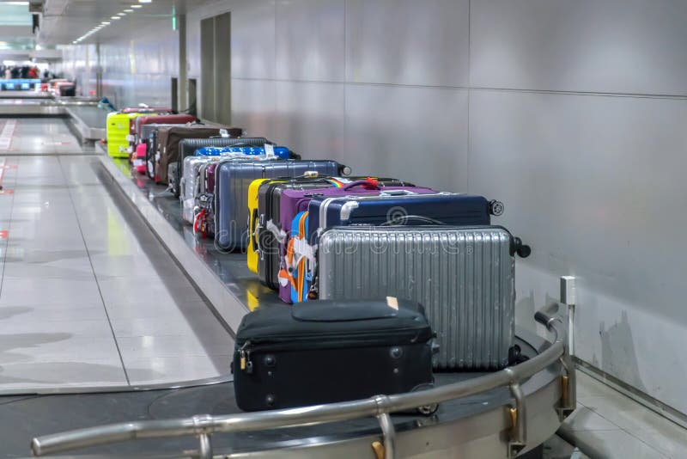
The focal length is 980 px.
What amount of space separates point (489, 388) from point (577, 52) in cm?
258

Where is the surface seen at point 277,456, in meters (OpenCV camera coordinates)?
(-0.21, 0.71, 3.07)

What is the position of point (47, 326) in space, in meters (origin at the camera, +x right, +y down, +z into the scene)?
(-1.97, 0.64, 6.54)

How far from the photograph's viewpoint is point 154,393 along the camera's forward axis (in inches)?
156

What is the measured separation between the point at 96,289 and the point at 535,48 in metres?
4.11

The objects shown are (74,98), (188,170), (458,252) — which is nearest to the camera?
(458,252)

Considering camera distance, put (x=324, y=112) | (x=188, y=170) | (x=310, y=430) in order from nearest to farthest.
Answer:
1. (x=310, y=430)
2. (x=188, y=170)
3. (x=324, y=112)

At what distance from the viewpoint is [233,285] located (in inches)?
235

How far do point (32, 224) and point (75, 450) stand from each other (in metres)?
8.84

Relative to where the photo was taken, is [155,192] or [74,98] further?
[74,98]

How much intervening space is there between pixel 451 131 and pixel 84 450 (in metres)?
4.28

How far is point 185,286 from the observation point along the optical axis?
810 cm

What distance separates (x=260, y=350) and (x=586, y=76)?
263 centimetres

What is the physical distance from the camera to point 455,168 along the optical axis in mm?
6805

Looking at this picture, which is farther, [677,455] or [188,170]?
[188,170]

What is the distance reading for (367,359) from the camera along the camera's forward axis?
11.2 feet

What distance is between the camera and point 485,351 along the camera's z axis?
404 centimetres

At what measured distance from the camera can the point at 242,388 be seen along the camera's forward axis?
342 cm

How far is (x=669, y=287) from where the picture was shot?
4.46m

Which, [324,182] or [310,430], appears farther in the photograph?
[324,182]

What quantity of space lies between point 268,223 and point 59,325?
195 centimetres

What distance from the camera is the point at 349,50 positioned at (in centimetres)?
918

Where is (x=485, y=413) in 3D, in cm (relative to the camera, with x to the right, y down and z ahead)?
(49, 64, 342)
